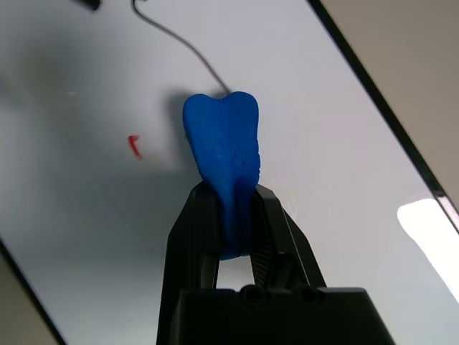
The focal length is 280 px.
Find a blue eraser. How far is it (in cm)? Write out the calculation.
Position in the image: (220, 126)
Edges: (219, 99), (228, 258)
Size in pixels = √((228 − 219)² + (258 − 99)²) = 159 px
Actual size ≈ 6.8 cm
Distance = focal length × actual size / size in pixels = 280 × 6.8 / 159 = 12.0 cm
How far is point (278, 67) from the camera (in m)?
0.16
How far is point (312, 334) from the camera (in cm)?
5.8
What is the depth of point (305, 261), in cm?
8.5
